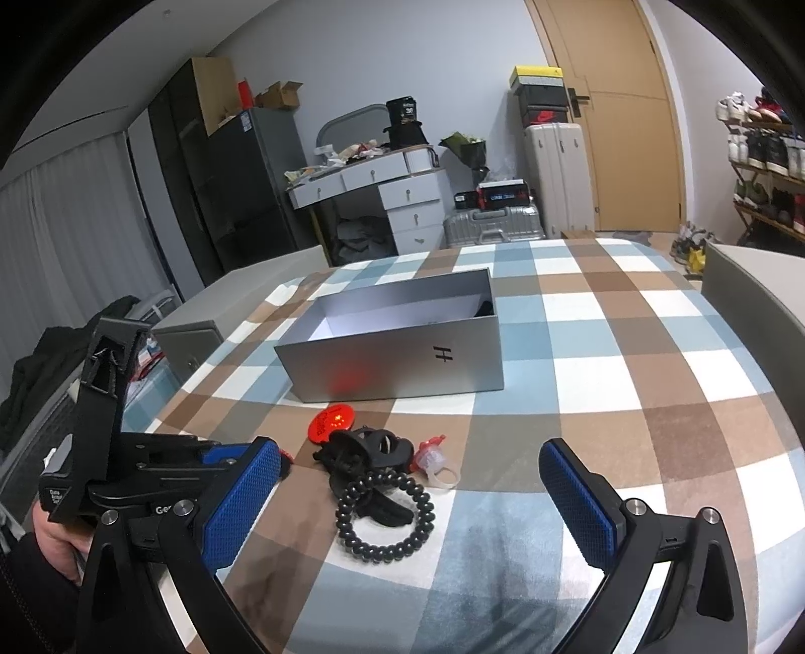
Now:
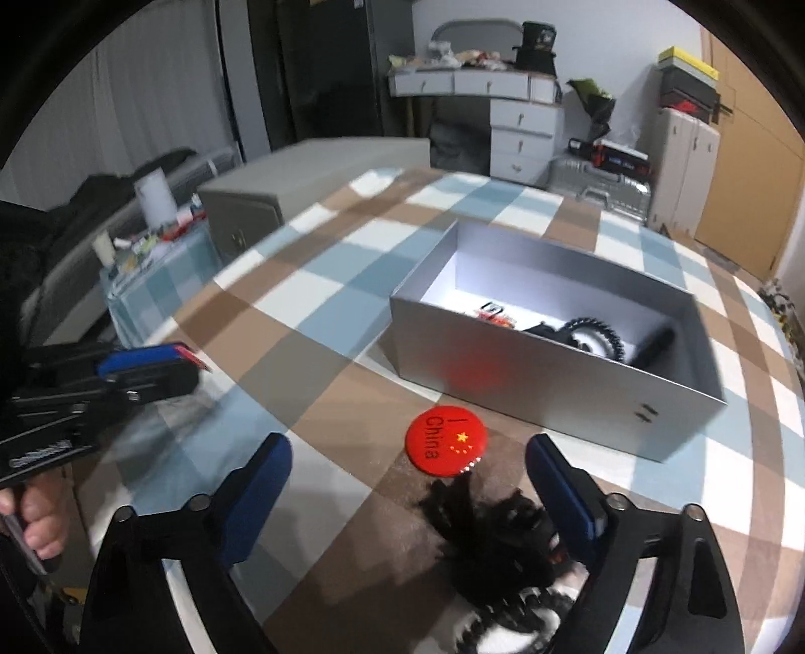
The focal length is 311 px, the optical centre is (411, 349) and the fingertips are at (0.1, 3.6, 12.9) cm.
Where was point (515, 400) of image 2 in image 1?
[373, 386]
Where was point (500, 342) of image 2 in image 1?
[347, 349]
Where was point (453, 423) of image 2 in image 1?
[332, 412]
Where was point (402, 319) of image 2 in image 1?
[287, 360]
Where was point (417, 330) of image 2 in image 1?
[299, 364]
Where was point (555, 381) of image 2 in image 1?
[387, 359]
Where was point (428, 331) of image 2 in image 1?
[305, 362]
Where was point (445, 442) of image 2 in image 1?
[327, 423]
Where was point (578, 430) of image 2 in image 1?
[421, 390]
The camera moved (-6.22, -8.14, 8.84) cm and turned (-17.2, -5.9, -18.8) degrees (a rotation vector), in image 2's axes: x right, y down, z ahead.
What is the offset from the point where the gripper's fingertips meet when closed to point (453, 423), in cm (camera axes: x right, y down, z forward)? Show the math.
Same point in image 1: (332, 412)
Lens distortion: small
Corrected for the turn = (332, 412) rotated by (17.2, 5.9, 18.8) degrees = (365, 296)
Disparity in y = 296 − 423 = -127 px
Pixels from centre = 296 − 349 = -53 px
Depth = (focal length × move down − pixels from centre × move ahead) ÷ disparity = (311 × (-8.14) − (-53) × 8.84) ÷ (-127) = (-2531.54 − (-468.52)) ÷ (-127) = -2063.02 ÷ (-127) = 16.2 cm
Right of the camera = (x − centre x) × depth ÷ focal length = (453 − 411) × 16.2 ÷ 311 = 2.2 cm
Down from the camera = (y − centre y) × depth ÷ focal length = (423 − 349) × 16.2 ÷ 311 = 3.9 cm
From the fingertips = (right, down, depth) − fingertips = (2.2, 3.9, 16.2) − (0.1, 3.6, 12.9) = (2.1, 0.3, 3.3) cm
Is that point where the fingertips would close? no
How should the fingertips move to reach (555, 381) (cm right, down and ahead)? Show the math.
Same point in image 1: (387, 359)
Lens distortion: too large to triangulate
Depth ≈ 13.5 cm
Right of the camera ≈ 6.8 cm
Down from the camera ≈ 1.5 cm
From the fingertips = (right, down, depth) − fingertips = (6.8, 1.5, 13.5) − (0.1, 3.6, 12.9) = (6.7, -2.1, 0.6) cm
Is that point where the fingertips would close? no
